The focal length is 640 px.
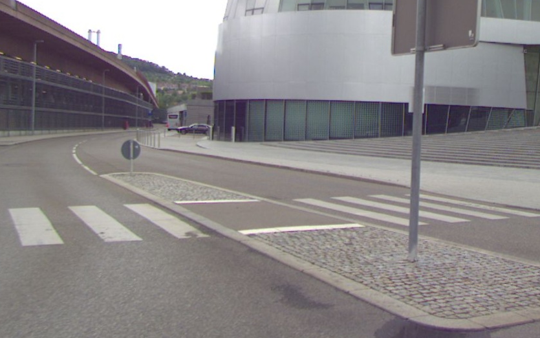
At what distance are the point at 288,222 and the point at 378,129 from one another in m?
46.1

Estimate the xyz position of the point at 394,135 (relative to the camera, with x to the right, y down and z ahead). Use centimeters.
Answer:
(1056, -269, 5333)

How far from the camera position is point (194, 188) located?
15.6 meters

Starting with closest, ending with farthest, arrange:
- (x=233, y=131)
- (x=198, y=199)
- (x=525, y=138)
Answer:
(x=198, y=199)
(x=525, y=138)
(x=233, y=131)

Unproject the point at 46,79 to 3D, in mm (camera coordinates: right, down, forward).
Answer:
(-21797, -8478, 64929)

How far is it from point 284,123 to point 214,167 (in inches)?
1429

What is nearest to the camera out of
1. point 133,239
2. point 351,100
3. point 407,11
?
point 407,11

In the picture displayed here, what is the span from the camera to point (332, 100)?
5621 centimetres

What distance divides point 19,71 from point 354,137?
97.2 feet

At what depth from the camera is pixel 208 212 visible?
11610 millimetres

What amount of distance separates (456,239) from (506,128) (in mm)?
49360

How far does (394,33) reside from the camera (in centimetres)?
822

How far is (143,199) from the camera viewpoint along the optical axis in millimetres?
13505

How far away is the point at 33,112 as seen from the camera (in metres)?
59.6

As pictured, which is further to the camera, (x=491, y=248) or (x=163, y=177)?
(x=163, y=177)

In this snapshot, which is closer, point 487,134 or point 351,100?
point 487,134

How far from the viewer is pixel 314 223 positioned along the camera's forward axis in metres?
10.2

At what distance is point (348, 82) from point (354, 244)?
48097 mm

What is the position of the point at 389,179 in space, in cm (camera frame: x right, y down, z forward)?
(336, 26, 1772)

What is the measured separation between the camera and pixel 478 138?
45.5 meters

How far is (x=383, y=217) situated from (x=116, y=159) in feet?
54.6

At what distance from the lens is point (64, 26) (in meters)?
74.3

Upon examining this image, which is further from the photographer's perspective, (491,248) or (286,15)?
(286,15)
